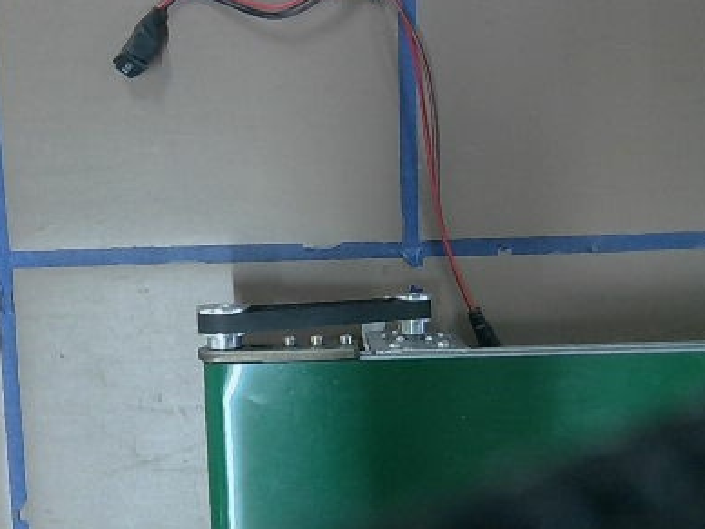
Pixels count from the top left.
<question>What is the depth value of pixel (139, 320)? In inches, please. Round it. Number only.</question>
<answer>19</answer>
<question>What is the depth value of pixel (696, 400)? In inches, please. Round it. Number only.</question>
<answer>17</answer>
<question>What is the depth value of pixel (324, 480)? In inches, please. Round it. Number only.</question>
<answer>17</answer>
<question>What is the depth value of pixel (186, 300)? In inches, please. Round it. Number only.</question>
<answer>19</answer>
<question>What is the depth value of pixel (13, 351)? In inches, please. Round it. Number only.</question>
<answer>19</answer>
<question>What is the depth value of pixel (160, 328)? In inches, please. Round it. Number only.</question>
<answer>19</answer>
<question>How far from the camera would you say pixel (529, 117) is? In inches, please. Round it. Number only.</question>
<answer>19</answer>
